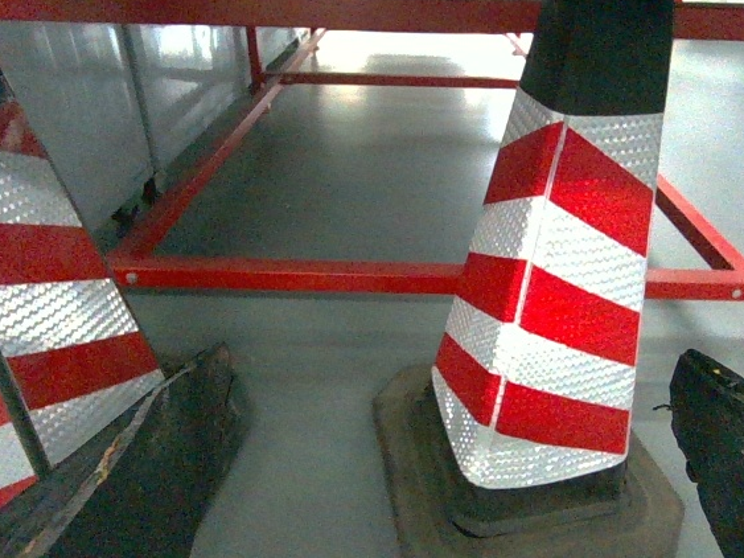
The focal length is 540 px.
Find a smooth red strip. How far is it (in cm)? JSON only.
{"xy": [13, 254], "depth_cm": 46.2}
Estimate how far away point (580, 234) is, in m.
0.490
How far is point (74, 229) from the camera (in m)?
0.523
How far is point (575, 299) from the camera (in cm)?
52.1
